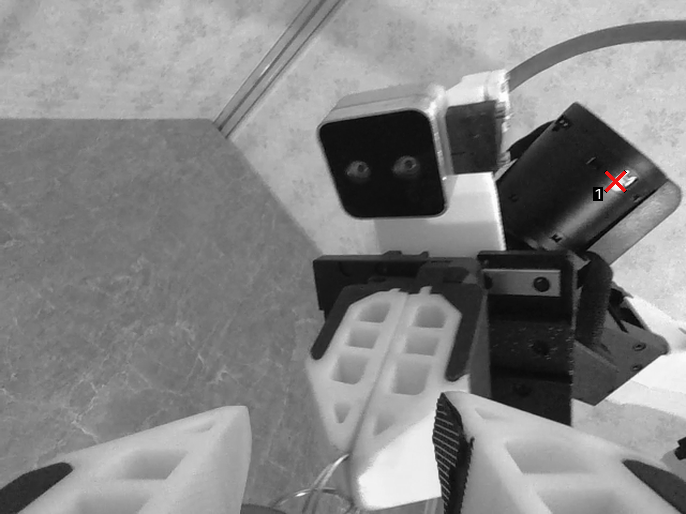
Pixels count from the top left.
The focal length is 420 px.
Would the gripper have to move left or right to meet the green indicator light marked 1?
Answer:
right
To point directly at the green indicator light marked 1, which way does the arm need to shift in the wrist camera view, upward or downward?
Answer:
up
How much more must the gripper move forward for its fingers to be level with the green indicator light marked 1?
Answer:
4.7 inches
